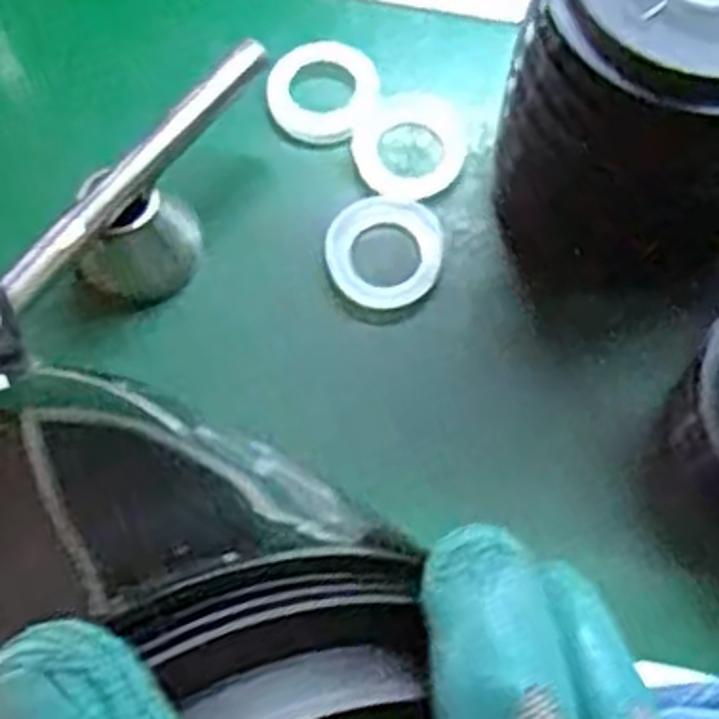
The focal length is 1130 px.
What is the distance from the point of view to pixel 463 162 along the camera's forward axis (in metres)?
0.585

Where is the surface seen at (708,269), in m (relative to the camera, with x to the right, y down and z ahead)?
(0.168, -0.044, 0.533)

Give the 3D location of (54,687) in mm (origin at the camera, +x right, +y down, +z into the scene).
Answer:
(-33, 35, 127)

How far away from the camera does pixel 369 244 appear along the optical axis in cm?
56.9

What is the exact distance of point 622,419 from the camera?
55.0 cm

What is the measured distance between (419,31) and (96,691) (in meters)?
0.552

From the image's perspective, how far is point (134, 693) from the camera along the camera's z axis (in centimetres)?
13.1

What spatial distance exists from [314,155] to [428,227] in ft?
0.250

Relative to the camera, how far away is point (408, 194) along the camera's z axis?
58.0cm

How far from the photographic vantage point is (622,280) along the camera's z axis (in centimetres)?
54.7

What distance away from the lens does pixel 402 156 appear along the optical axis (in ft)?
1.939

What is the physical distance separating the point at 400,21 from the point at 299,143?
0.101 meters

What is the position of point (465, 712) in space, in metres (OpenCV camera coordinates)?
(0.013, 0.044, 0.146)

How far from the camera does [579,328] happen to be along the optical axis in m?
0.561

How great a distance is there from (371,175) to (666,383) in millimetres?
184

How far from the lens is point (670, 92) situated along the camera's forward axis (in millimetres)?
429

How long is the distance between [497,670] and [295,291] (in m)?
0.426

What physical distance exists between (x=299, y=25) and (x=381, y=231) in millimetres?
157
